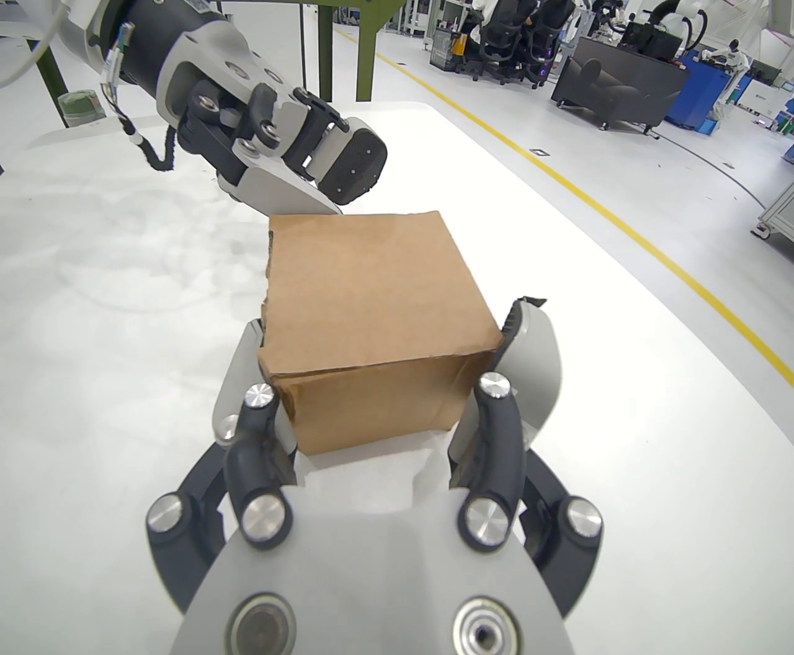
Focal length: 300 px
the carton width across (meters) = 0.081
